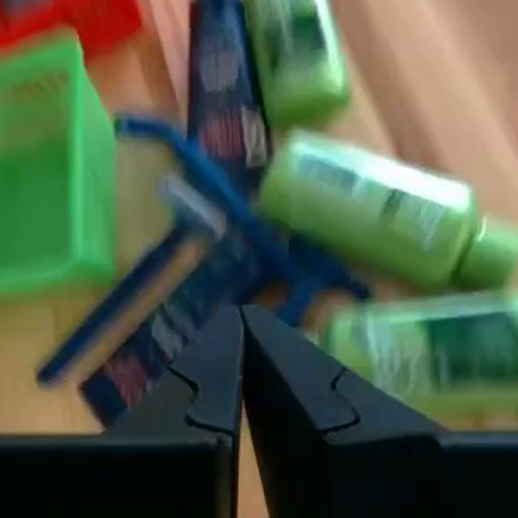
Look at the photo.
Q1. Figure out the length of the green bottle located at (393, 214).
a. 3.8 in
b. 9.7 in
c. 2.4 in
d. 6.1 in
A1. a. 3.8 in

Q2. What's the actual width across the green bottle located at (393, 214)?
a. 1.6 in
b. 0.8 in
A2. a. 1.6 in

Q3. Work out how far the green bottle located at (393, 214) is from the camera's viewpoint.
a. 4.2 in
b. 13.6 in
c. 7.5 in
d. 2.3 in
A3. c. 7.5 in

